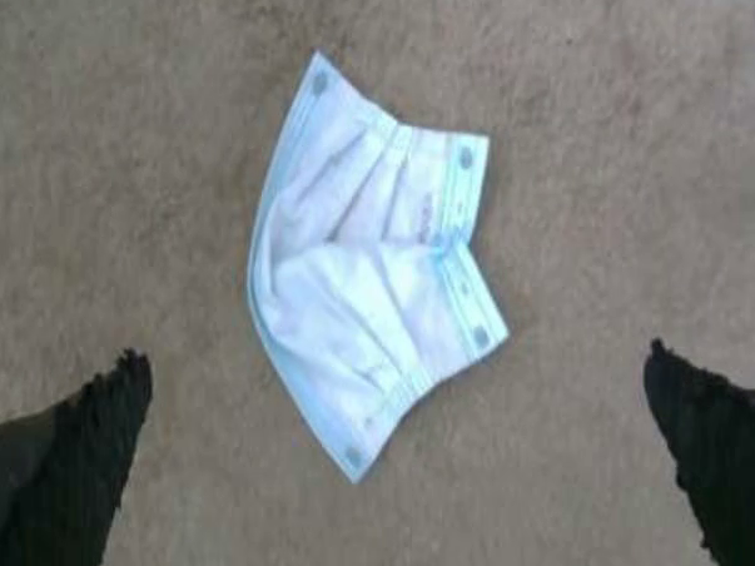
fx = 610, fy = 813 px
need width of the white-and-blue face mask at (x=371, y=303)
~10.0cm
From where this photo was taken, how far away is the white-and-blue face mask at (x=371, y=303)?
~27.2cm
